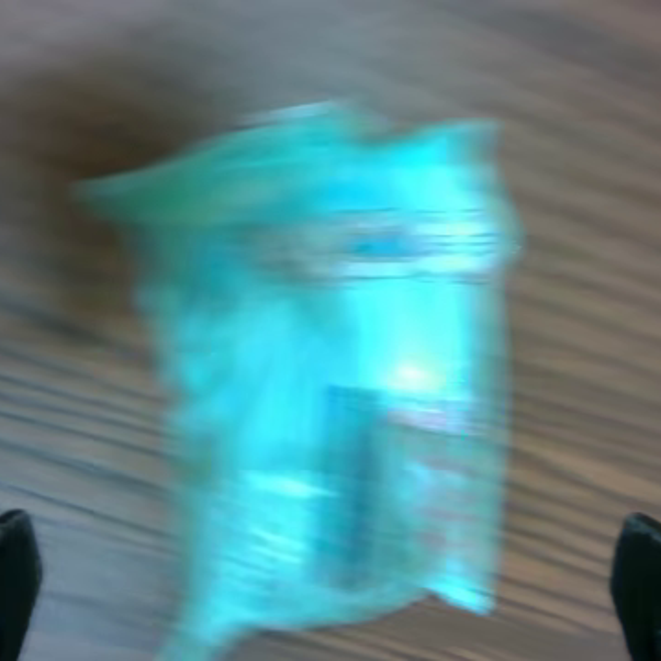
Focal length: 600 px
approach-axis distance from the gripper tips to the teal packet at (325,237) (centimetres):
5.8
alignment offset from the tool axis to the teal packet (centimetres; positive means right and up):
[0.0, 3.4]
